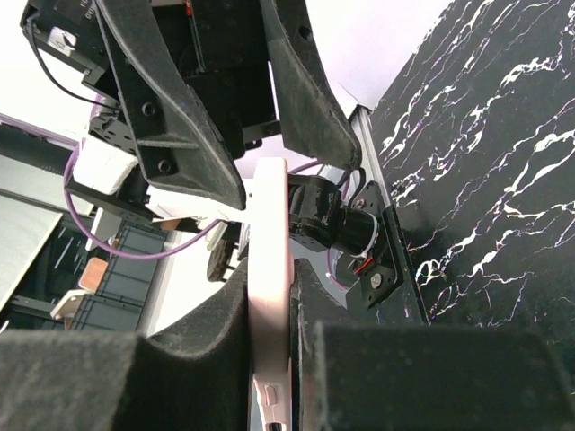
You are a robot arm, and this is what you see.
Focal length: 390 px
How far does pixel <26, 273> sit from pixel <156, 245>? [m] Number only.
=> 0.93
Please tell me the depth of pixel <156, 245> as seen from the camera. [m] Number only.
=> 2.71
Which is at a greater distance from the camera, pixel <31, 268> or pixel <346, 38>?
=> pixel <31, 268>
Quick one: pixel <271, 280> nearer the lens than pixel <26, 273>?
=> Yes
